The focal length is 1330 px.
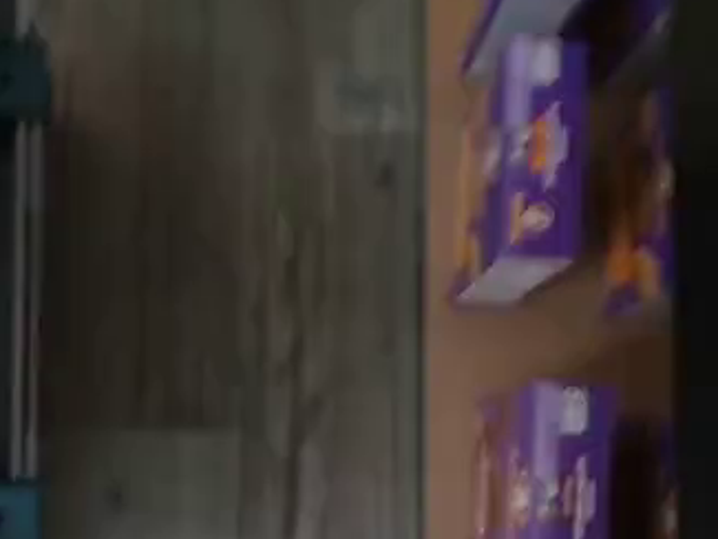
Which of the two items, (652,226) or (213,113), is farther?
(213,113)

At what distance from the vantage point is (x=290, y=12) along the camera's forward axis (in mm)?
1101

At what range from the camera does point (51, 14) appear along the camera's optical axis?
3.557 feet

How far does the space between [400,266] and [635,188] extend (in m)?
0.22

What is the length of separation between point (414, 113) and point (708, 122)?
28.52 inches

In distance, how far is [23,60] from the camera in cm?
70.4

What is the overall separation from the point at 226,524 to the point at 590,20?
474 mm

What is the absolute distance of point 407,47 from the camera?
3.618 ft

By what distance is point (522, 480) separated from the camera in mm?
800

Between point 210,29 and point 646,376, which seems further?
point 210,29

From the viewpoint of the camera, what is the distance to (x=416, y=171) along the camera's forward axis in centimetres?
108.4

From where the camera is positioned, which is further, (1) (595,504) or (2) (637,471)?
(2) (637,471)

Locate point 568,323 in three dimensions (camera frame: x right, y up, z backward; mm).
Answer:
(155, -40, -996)

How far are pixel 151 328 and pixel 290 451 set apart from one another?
0.15m

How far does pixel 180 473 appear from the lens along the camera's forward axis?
1.02m

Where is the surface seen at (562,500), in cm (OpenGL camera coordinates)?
(11.6, -13.2, -76.3)

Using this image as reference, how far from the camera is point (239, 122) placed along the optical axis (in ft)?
3.54

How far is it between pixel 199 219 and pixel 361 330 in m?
0.16

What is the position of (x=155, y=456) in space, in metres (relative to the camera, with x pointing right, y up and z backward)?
(-0.158, -0.145, -1.024)

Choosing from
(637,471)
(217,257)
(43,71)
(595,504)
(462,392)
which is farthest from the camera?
(217,257)

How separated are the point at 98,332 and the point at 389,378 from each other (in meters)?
0.23

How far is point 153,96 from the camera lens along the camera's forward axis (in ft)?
3.54

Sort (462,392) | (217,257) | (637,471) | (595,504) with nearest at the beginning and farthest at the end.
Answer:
1. (595,504)
2. (637,471)
3. (462,392)
4. (217,257)
